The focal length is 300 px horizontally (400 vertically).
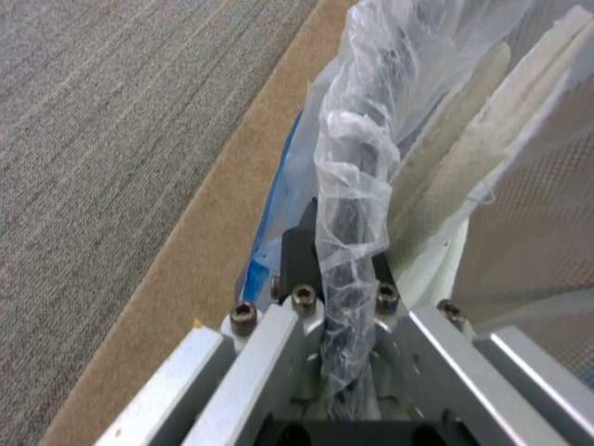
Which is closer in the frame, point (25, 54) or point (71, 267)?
point (71, 267)

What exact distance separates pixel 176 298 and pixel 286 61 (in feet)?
1.400

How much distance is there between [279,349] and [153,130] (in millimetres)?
513

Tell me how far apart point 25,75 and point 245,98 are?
364 millimetres

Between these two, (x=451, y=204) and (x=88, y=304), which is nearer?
(x=451, y=204)

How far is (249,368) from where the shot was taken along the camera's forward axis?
0.233 feet

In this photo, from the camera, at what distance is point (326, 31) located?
70.5 centimetres

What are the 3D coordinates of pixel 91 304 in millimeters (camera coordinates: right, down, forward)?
(-266, 76, 388)

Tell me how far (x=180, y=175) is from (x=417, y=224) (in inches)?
16.71

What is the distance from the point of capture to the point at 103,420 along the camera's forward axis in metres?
0.338

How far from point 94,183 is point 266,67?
355 mm

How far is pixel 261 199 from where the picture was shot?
492 mm

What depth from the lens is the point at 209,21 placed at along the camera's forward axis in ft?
2.106

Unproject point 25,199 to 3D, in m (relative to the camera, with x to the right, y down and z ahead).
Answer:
(-0.385, -0.029, 0.423)

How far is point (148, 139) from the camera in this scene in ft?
1.639

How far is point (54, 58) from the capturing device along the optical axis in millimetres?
525

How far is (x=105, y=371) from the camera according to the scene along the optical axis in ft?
1.168

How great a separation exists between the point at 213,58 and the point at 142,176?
24.5 cm

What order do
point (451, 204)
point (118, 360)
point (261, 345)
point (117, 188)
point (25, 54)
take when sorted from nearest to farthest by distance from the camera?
point (261, 345)
point (451, 204)
point (118, 360)
point (117, 188)
point (25, 54)

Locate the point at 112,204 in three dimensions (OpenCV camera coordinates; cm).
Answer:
(-27.3, -2.4, 44.5)

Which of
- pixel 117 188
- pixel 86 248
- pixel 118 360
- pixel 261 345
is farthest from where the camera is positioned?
pixel 117 188

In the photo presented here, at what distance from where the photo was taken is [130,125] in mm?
503

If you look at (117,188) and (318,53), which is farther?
(318,53)
